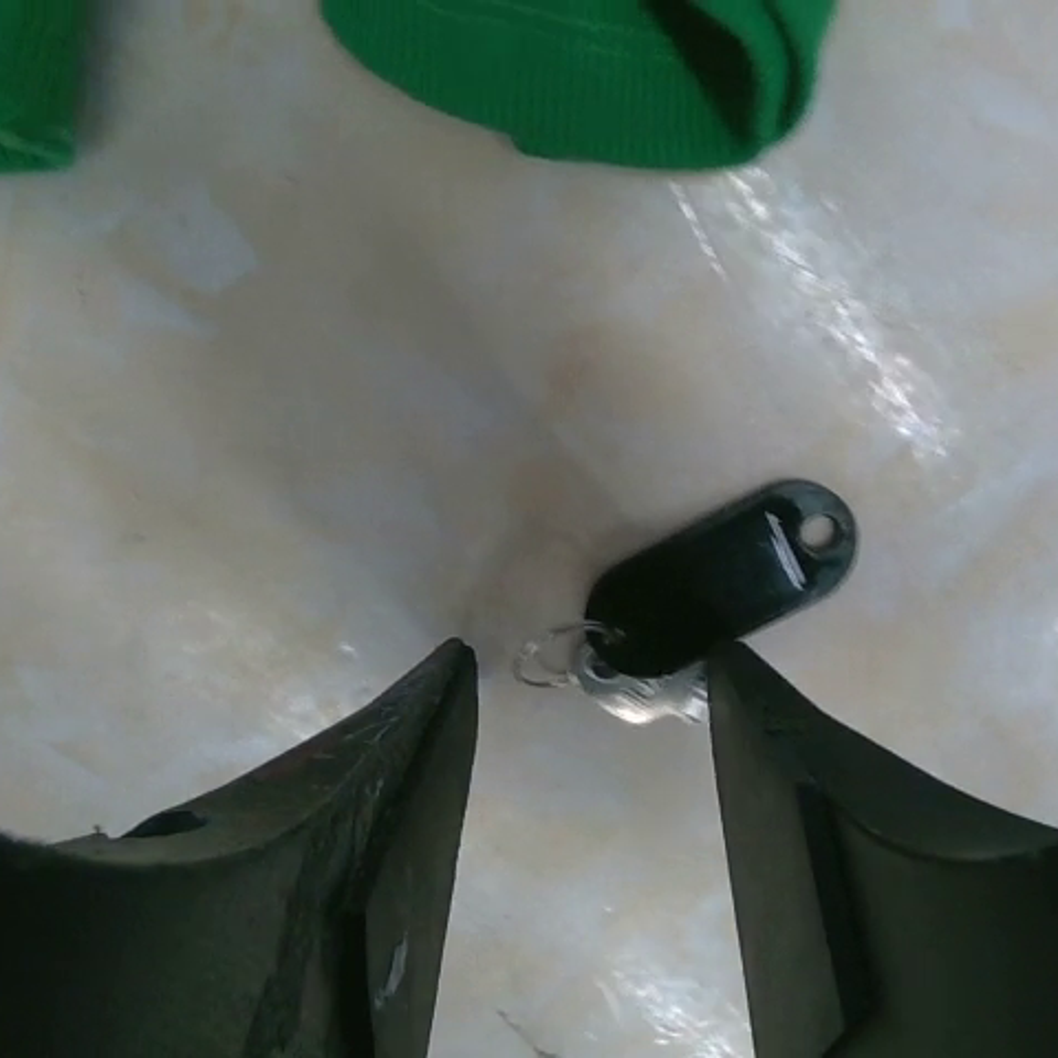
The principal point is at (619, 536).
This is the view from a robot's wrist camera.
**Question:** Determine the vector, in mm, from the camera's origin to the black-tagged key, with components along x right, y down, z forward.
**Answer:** [26, 3, 143]

